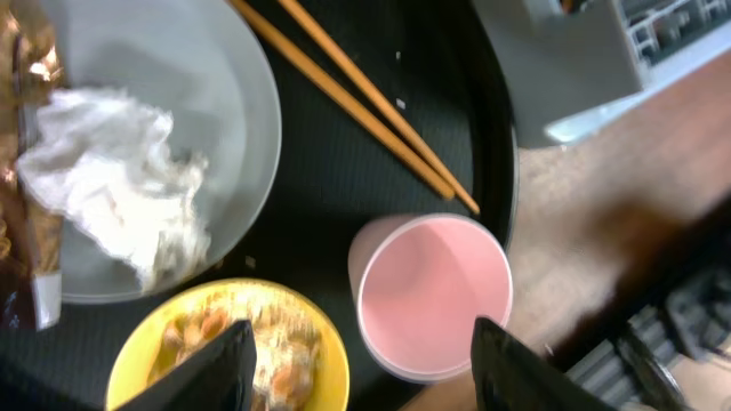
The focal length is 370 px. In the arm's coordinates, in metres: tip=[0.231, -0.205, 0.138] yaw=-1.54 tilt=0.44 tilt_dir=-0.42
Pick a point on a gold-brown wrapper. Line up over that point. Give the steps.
Gold-brown wrapper: pixel (31, 70)
Going straight down, the gripper lands at: (318, 242)
Gap right in the image ≈ -0.145 m
Gap up in the image ≈ 0.094 m
Image right, in the arm's axes = (cos(yaw), sin(yaw)) = (cos(-1.54), sin(-1.54)) = (0.031, -1.000)
Image up, in the arm's axes = (-sin(yaw), cos(yaw)) = (1.000, 0.031)
Move = gap right × image right + gap up × image up = -0.145 × (0.031, -1.000) + 0.094 × (1.000, 0.031) = (0.090, 0.148) m
New position = tip + move = (0.231, -0.205) + (0.090, 0.148) = (0.321, -0.057) m
Length of the move = √(0.090² + 0.148²) = 0.173 m
Already lined up (within 0.02 m)? 0.173 ≥ 0.02, so no
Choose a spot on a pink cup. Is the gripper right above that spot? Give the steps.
Pink cup: pixel (427, 262)
Going straight down, the gripper lands at: (318, 242)
Gap right in the image ≈ 0.068 m
Gap up in the image ≈ -0.010 m
Image right, in the arm's axes = (cos(yaw), sin(yaw)) = (cos(-1.54), sin(-1.54)) = (0.031, -1.000)
Image up, in the arm's axes = (-sin(yaw), cos(yaw)) = (1.000, 0.031)
Move = gap right × image right + gap up × image up = 0.068 × (0.031, -1.000) + (-0.010) × (1.000, 0.031) = (-0.008, -0.068) m
New position = tip + move = (0.231, -0.205) + (-0.008, -0.068) = (0.223, -0.273) m
Length of the move = √((-0.008)² + (-0.068)²) = 0.068 m
Lined up (within 0.02 m)? 0.068 ≥ 0.02, so no
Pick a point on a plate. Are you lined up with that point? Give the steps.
Plate: pixel (168, 49)
Going straight down, the gripper lands at: (318, 242)
Gap right in the image ≈ -0.087 m
Gap up in the image ≈ 0.114 m
Image right, in the arm's axes = (cos(yaw), sin(yaw)) = (cos(-1.54), sin(-1.54)) = (0.031, -1.000)
Image up, in the arm's axes = (-sin(yaw), cos(yaw)) = (1.000, 0.031)
Move = gap right × image right + gap up × image up = -0.087 × (0.031, -1.000) + 0.114 × (1.000, 0.031) = (0.111, 0.091) m
New position = tip + move = (0.231, -0.205) + (0.111, 0.091) = (0.342, -0.114) m
Length of the move = √(0.111² + 0.091²) = 0.144 m
Lined up (within 0.02 m)? 0.144 ≥ 0.02, so no
